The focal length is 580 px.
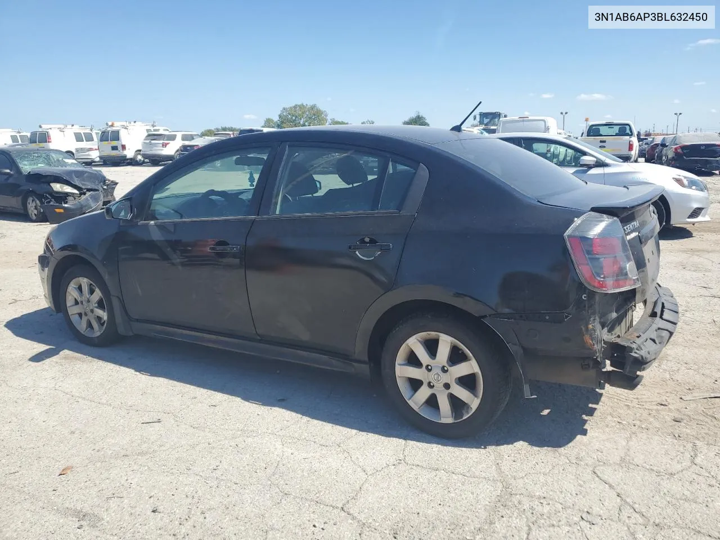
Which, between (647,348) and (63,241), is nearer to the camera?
(647,348)

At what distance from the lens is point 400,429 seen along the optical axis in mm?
3508

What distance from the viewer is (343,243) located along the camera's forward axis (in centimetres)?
350

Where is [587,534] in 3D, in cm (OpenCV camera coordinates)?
(99, 114, 253)

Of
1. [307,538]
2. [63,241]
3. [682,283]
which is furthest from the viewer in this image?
[682,283]

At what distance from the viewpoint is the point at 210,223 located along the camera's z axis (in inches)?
162

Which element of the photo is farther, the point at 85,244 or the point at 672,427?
the point at 85,244

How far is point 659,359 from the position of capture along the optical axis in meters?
4.38

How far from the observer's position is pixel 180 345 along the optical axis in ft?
16.6

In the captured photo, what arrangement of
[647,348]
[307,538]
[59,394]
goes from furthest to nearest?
1. [59,394]
2. [647,348]
3. [307,538]

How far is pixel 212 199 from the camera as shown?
13.9 feet

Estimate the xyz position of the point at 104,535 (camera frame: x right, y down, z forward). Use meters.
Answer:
(-1.17, 1.21, 2.66)

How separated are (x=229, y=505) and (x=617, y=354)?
2126 mm

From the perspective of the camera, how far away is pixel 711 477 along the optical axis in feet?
9.44

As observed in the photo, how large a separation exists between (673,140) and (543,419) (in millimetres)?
22416

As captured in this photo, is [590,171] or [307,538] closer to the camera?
[307,538]

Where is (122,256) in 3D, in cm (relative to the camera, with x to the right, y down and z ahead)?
(-184, -11, 453)

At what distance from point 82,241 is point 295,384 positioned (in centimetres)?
217

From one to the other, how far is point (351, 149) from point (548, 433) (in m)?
2.10

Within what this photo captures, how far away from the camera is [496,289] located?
10.0 feet

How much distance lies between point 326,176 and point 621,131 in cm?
1807

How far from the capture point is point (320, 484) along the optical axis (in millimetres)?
2977

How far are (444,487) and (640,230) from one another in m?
1.88
